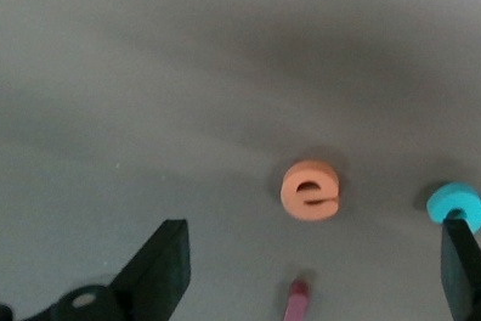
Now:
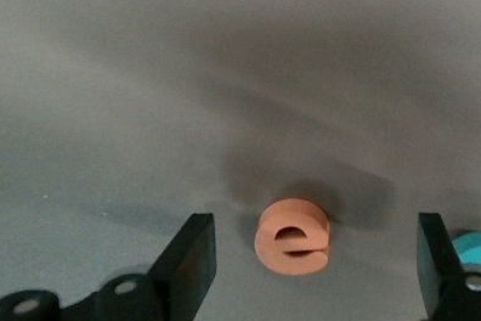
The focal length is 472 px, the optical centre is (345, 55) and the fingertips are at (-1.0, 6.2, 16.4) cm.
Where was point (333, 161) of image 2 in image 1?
[340, 130]
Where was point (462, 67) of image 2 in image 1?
[436, 53]
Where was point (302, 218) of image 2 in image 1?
[317, 175]
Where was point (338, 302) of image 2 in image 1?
[348, 243]
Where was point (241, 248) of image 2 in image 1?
[268, 200]
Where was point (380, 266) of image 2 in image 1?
[381, 213]
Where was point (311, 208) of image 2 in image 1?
[324, 166]
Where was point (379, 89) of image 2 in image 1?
[373, 73]
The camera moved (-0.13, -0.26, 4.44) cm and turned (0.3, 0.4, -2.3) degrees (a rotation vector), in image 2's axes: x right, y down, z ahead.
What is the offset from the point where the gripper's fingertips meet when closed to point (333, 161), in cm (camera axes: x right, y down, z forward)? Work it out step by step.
Match in image 1: (340, 130)
Lens distortion: small
Corrected for the turn = (340, 130) rotated by (-0.3, -0.4, 2.3) degrees = (334, 132)
Shift in y = 132 - 161 = -29 px
Pixels from centre = 132 - 55 = 77 px
Depth = (focal length × move down - pixels from centre × move ahead) / shift = (472 × (-0.26) - 77 × 4.44) / (-29) = (-122.72 - 341.88) / (-29) = -464.6 / (-29) = 16.0 cm
Right of the camera = (x - centre x) × depth / focal length = (333 - 345) × 16.0 / 472 = -0.4 cm
Down from the camera = (y - centre y) × depth / focal length = (161 - 55) × 16.0 / 472 = 3.6 cm
From the fingertips = (right, down, depth) - fingertips = (-0.4, 3.6, 16.0) - (-1.0, 6.2, 16.4) = (0.6, -2.6, -0.4) cm
Would the fingertips close on that exact spot? no
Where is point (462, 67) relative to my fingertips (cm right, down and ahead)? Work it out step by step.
Match in image 1: (436, 53)
Lens distortion: small
Corrected for the turn = (436, 53) rotated by (-0.3, -0.4, 2.3) degrees = (433, 59)
Shift in x = 433 - 462 = -29 px
Pixels from centre = 433 - 345 = 88 px
Depth = (focal length × move right - pixels from centre × move ahead) / shift = (472 × (-0.13) - 88 × 4.44) / (-29) = (-61.36 - 390.72) / (-29) = -452.08 / (-29) = 15.6 cm
Right of the camera = (x - centre x) × depth / focal length = (462 - 345) × 15.6 / 472 = 3.9 cm
Down from the camera = (y - centre y) × depth / focal length = (67 - 55) × 15.6 / 472 = 0.4 cm
From the fingertips = (right, down, depth) - fingertips = (3.9, 0.4, 15.6) - (-1.0, 6.2, 16.4) = (4.9, -5.8, -0.8) cm
Would the fingertips close on that exact spot? no
